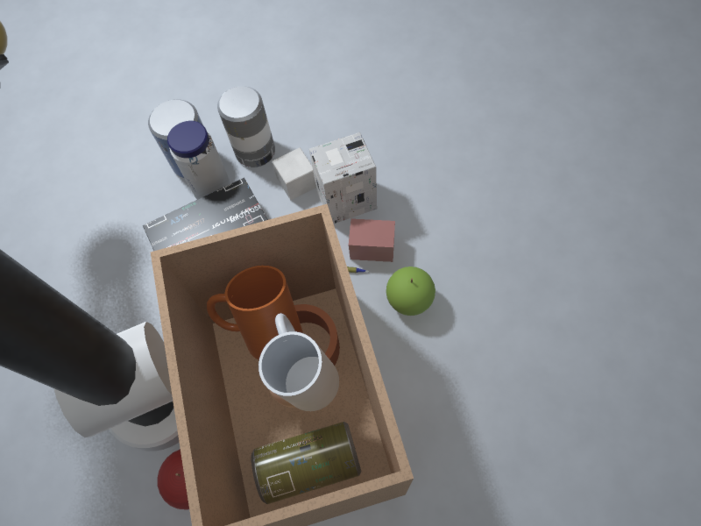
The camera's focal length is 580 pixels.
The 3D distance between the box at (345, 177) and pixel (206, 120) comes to 33.4 centimeters.
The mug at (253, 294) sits 73.1 centimeters from the camera.
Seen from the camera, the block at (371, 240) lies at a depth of 82.1 centimeters.
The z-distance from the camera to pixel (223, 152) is 95.8 centimeters.
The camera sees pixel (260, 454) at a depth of 69.0 centimeters.
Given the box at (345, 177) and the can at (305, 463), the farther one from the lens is the box.
